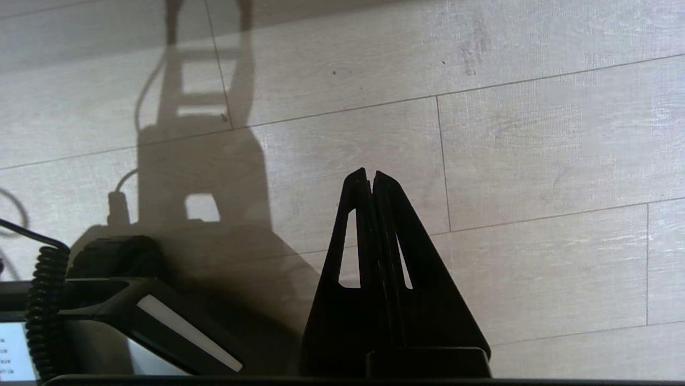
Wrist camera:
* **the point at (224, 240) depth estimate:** 53 cm
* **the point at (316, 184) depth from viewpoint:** 51 cm
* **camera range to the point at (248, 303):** 55 cm
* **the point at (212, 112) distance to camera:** 49 cm
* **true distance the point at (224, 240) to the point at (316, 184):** 17 cm
